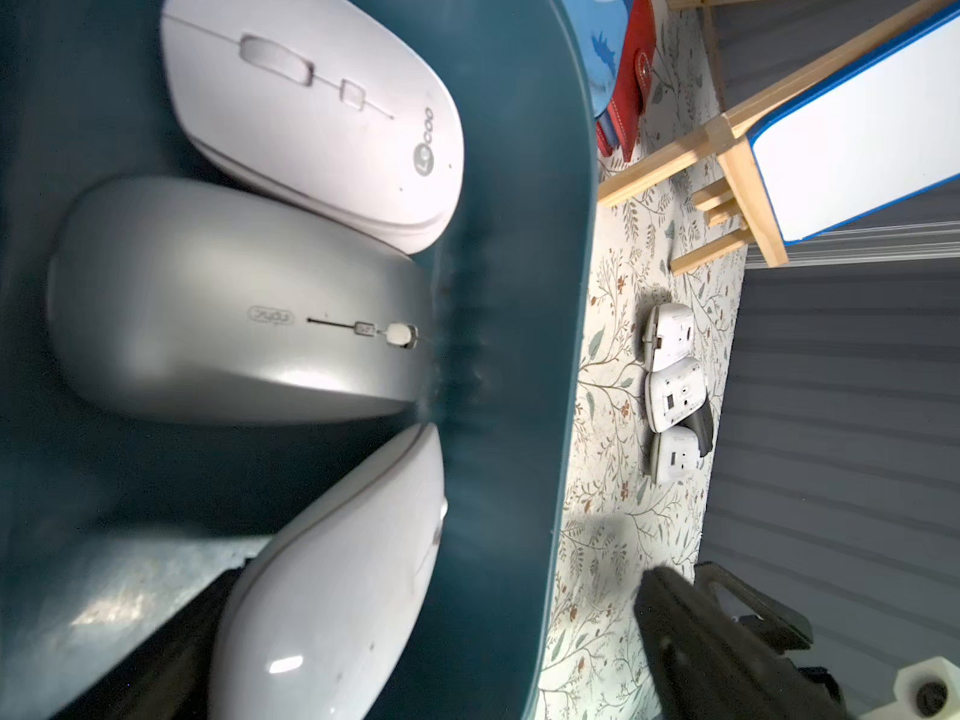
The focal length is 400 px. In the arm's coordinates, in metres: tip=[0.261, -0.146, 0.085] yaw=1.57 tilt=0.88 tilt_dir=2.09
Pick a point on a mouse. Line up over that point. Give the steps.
Mouse: pixel (308, 101)
Where the gripper would land: (305, 503)
Error right in the image ≈ -0.012 m
Error up in the image ≈ 0.110 m
Image right, in the arm's axes = (cos(yaw), sin(yaw)) = (cos(1.57), sin(1.57)) = (0.001, 1.000)
Image up, in the arm's axes = (-sin(yaw), cos(yaw)) = (-1.000, 0.001)
Move = error right * image right + error up * image up = -0.012 * (0.001, 1.000) + 0.110 * (-1.000, 0.001) = (-0.110, -0.012) m
Target = tip + move = (0.261, -0.146) + (-0.110, -0.012) = (0.151, -0.158) m
Length of the move = sqrt((-0.110)^2 + (-0.012)^2) = 0.111 m
Lined up before moving (within 0.02 m)? 0.111 >= 0.02, so no
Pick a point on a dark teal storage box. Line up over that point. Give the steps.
Dark teal storage box: pixel (17, 96)
Where the gripper would land: (305, 503)
Error right in the image ≈ -0.063 m
Error up in the image ≈ 0.104 m
Image right, in the arm's axes = (cos(yaw), sin(yaw)) = (cos(1.57), sin(1.57)) = (0.001, 1.000)
Image up, in the arm's axes = (-sin(yaw), cos(yaw)) = (-1.000, 0.001)
Move = error right * image right + error up * image up = -0.063 * (0.001, 1.000) + 0.104 * (-1.000, 0.001) = (-0.104, -0.063) m
Target = tip + move = (0.261, -0.146) + (-0.104, -0.063) = (0.157, -0.209) m
Length of the move = sqrt((-0.104)^2 + (-0.063)^2) = 0.122 m
Lined up before moving (within 0.02 m)? 0.122 >= 0.02, so no
